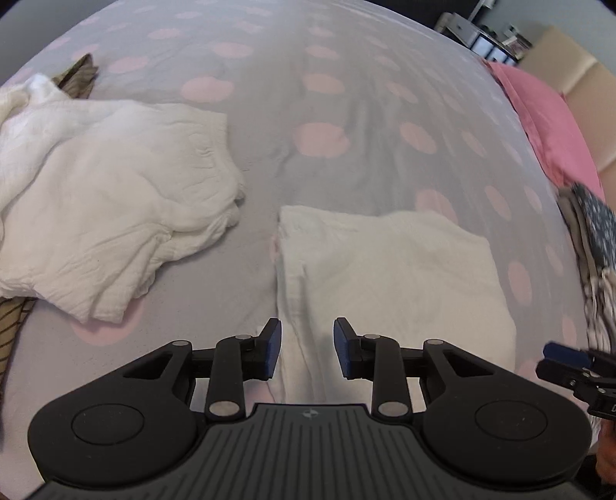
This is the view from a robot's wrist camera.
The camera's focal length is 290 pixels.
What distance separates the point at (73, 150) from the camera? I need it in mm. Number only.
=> 210
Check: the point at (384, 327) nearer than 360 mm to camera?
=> yes
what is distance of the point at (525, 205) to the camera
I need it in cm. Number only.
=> 46.2
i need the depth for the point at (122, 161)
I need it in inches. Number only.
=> 9.1
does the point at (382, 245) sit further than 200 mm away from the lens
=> yes
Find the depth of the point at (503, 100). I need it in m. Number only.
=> 0.791
